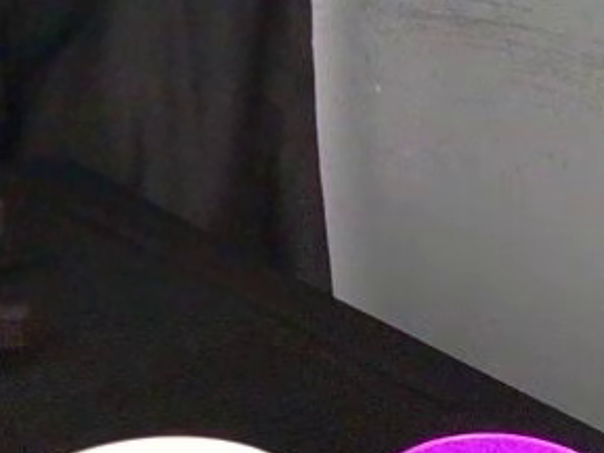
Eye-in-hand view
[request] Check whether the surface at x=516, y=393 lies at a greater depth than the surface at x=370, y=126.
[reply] No
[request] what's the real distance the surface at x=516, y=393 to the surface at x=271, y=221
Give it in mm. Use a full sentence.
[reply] Between the surface at x=516, y=393 and the surface at x=271, y=221, the distance is 495 mm.
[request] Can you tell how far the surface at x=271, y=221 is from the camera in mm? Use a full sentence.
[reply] Along the camera's viewing axis, the surface at x=271, y=221 is 939 mm out.
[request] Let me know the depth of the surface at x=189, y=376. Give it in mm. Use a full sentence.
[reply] From the look of it, the surface at x=189, y=376 is 521 mm from the camera.
